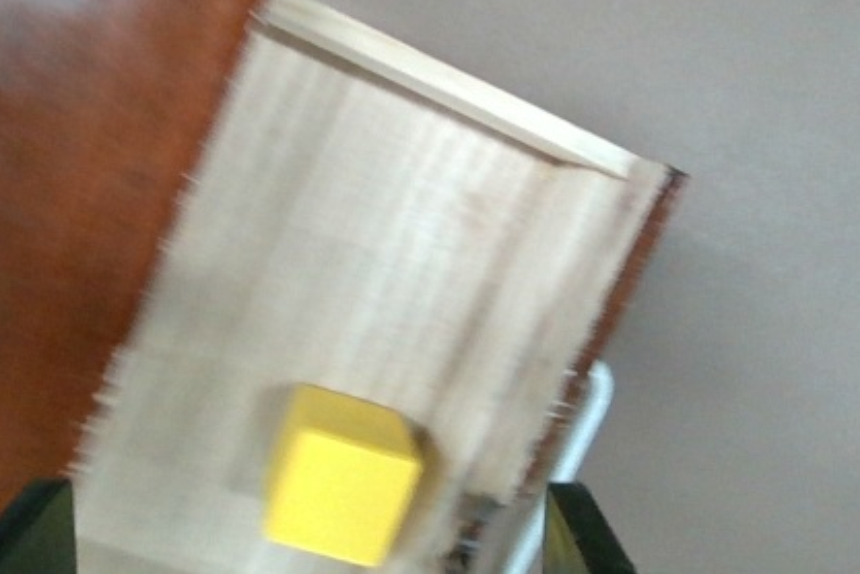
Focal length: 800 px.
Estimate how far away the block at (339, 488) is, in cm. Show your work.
Physical span ≈ 6.3 cm
Edges: (321, 552), (364, 401)
Span in pixels = √((364 - 321)² + (552 - 401)²) = 157 px
Distance = focal length × physical span / span in pixels = 800 × 6.3 / 157 = 32.1 cm
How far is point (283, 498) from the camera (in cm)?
30.6
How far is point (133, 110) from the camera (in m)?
0.241
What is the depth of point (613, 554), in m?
0.123
